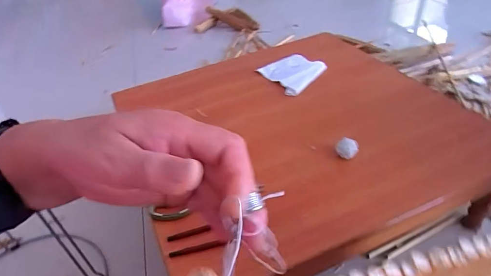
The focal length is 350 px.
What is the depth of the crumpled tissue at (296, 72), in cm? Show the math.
Edge pixels: (257, 70), (326, 69)
True size ≈ 18.8 cm
Size in pixels = √((326 − 257)² + (70 − 69)²) = 69 px
Depth = focal length × true size / size in pixels = 350 × 18.8 / 69 = 95.4 cm
